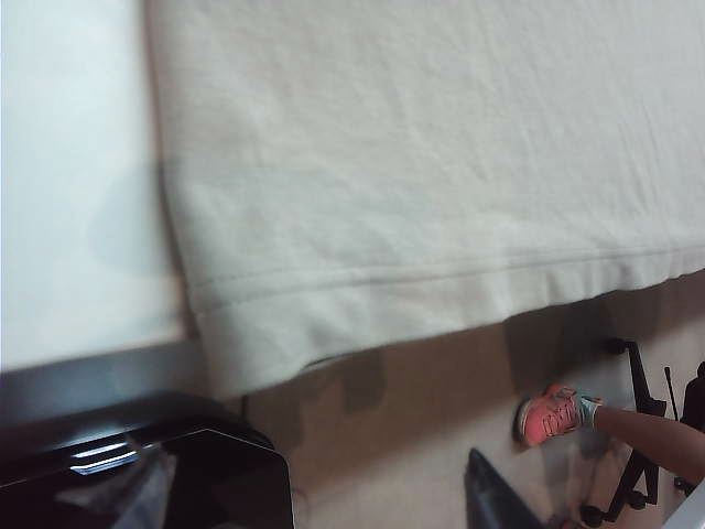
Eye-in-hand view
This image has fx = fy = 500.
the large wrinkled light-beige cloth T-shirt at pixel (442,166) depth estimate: 7.0 inches.
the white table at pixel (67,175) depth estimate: 4.0 inches.
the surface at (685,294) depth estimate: 91.6 inches.
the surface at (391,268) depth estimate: 6.1 inches.
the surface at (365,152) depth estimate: 6.1 inches.
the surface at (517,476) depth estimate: 56.8 inches.
